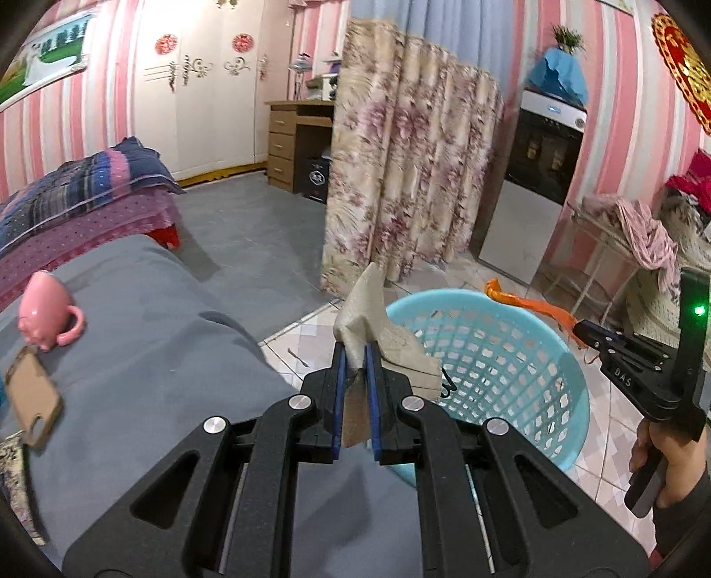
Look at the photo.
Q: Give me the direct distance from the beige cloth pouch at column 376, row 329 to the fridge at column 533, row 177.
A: 140.1 cm
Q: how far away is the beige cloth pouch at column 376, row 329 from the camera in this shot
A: 14.4 cm
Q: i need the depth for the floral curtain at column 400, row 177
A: 81.5 cm
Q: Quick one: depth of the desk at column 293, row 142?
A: 181.0 cm
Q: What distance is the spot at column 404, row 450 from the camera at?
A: 6.3 cm
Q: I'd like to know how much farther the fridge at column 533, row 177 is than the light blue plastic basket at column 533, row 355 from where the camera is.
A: 80.0 cm
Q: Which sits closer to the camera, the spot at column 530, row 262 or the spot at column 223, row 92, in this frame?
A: the spot at column 530, row 262
